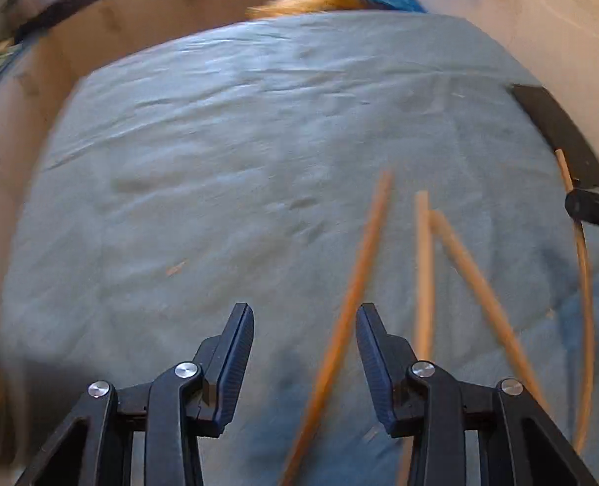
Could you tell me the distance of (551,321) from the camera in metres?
0.16

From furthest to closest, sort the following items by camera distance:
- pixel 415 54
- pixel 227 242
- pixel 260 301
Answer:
pixel 415 54 > pixel 227 242 > pixel 260 301

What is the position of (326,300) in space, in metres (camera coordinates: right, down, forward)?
(0.016, 0.035, 0.183)

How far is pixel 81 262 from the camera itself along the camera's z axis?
0.671 feet

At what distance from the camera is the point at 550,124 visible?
243mm

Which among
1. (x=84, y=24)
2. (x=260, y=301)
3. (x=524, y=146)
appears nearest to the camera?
(x=260, y=301)

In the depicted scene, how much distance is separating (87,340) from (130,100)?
0.28m

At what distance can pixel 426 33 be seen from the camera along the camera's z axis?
0.34m

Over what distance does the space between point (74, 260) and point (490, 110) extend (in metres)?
0.43

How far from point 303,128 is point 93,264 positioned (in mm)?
211

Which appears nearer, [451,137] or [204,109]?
[451,137]

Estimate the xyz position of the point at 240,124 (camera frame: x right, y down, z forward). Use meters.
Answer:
(-0.055, -0.109, 0.260)

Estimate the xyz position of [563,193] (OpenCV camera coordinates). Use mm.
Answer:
(256, -45, 208)

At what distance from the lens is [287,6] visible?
1.947ft

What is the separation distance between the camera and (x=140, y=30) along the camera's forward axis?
38.19 inches

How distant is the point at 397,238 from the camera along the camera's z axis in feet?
0.65

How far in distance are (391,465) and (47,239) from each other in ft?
1.08

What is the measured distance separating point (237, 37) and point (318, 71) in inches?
6.35

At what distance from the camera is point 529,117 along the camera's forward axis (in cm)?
25.7

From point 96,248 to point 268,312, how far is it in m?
0.15

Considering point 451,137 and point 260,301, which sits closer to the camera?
point 260,301

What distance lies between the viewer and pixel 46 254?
0.21 m

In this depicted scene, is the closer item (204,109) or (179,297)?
(179,297)
